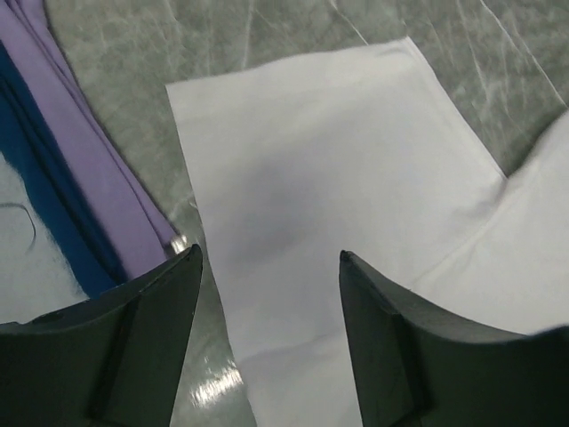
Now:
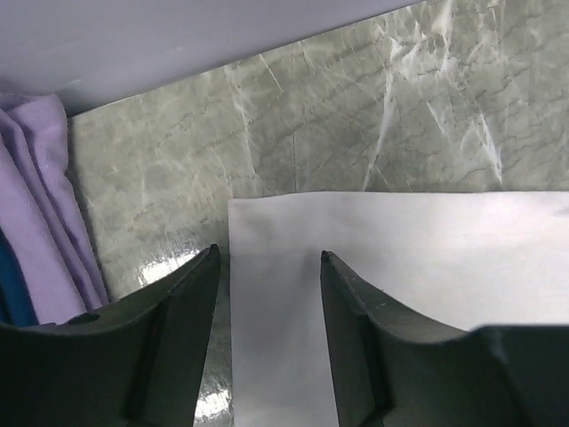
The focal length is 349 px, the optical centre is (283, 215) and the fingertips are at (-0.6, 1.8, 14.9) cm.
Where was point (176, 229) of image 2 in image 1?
[131, 62]
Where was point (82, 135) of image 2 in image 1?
[53, 7]
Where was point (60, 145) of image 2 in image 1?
[39, 10]
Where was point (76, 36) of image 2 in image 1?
out of view
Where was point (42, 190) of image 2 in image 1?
[35, 36]
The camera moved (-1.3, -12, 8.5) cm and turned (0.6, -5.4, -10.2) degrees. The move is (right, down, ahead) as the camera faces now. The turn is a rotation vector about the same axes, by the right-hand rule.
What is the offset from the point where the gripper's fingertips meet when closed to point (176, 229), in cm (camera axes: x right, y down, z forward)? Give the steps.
Match in image 1: (131, 62)
Lens distortion: small
Corrected for the turn = (131, 62) rotated by (-0.6, 5.4, 10.2) degrees = (197, 50)
Disparity in y = 50 - 229 = -179 px
Pixels from centre = 50 - 215 = -165 px
Depth = (focal length · move down - pixels from centre · move ahead) / disparity = (349 · (-12) - (-165) · 8.5) / (-179) = (-4188 - (-1402.5)) / (-179) = -2785.5 / (-179) = 15.6 cm
Right of the camera = (x - centre x) · depth / focal length = (176 - 283) · 15.6 / 349 = -4.8 cm
Down from the camera = (y - centre y) · depth / focal length = (229 - 215) · 15.6 / 349 = 0.6 cm
From the fingertips = (right, down, depth) - fingertips = (-4.8, 0.6, 15.6) - (-0.6, 1.8, 14.9) = (-4.2, -1.2, 0.7) cm
Is that point where the fingertips would close? maybe
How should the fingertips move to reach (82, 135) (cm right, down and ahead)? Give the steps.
Match in image 1: (53, 7)
Lens distortion: small
Corrected for the turn = (53, 7) rotated by (-0.6, 5.4, 10.2) degrees = (136, -10)
Disparity in y = -10 - 135 = -145 px
Pixels from centre = -10 - 215 = -225 px
Depth = (focal length · move down - pixels from centre · move ahead) / disparity = (349 · (-12) - (-225) · 8.5) / (-145) = (-4188 - (-1912.5)) / (-145) = -2275.5 / (-145) = 15.7 cm
Right of the camera = (x - centre x) · depth / focal length = (82 - 283) · 15.7 / 349 = -9.0 cm
Down from the camera = (y - centre y) · depth / focal length = (135 - 215) · 15.7 / 349 = -3.6 cm
From the fingertips = (right, down, depth) - fingertips = (-9.0, -3.6, 15.7) - (-0.6, 1.8, 14.9) = (-8.4, -5.4, 0.8) cm
Is that point where the fingertips would close? no
